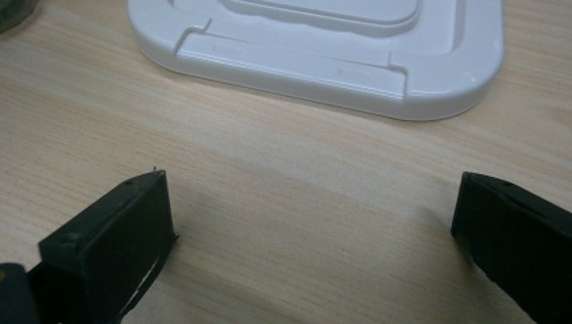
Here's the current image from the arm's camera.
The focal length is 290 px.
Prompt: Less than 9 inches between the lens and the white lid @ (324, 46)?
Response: Yes.

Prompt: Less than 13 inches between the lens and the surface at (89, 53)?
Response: Yes.

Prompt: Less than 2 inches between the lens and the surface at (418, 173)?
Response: No.

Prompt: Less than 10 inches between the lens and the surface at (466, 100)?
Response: Yes.

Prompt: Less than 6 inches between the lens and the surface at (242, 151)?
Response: Yes.

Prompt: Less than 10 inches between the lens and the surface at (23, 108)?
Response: Yes.

